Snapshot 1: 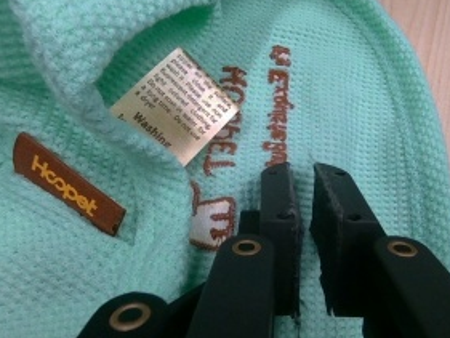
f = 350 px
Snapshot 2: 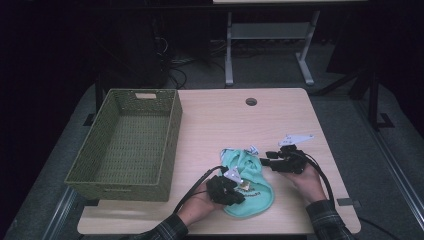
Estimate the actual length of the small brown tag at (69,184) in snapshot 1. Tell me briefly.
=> That's around 3.3 centimeters.
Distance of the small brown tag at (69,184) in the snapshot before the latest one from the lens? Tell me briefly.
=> Roughly 8.6 centimeters.
